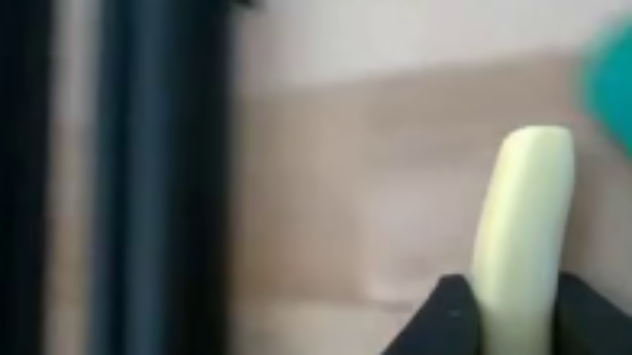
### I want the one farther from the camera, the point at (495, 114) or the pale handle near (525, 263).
It would be the point at (495, 114).

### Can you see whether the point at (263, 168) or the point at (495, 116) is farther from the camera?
The point at (263, 168), by depth.

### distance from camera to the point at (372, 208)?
I'd estimate 12.3 cm.

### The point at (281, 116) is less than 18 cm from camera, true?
Yes

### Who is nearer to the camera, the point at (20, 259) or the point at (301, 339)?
The closer one is the point at (301, 339).

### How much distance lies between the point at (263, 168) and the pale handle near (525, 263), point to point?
Just about 6.3 cm.

